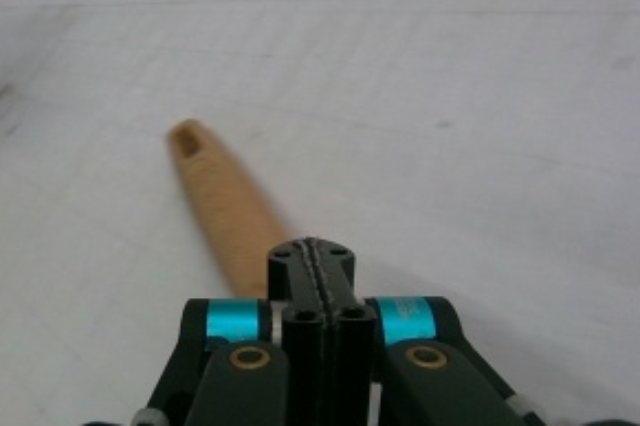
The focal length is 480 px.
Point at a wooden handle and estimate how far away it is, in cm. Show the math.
Position in the image: (243, 227)
Edges: (200, 221), (257, 192)
Size in pixels = sqrt((257 - 200)^2 + (221 - 192)^2) = 64 px
Real size ≈ 2.2 cm
Depth = focal length * real size / size in pixels = 480 * 2.2 / 64 = 16.5 cm
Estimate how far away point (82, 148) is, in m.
0.245
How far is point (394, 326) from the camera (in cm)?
7.8
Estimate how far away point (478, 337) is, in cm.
11.3
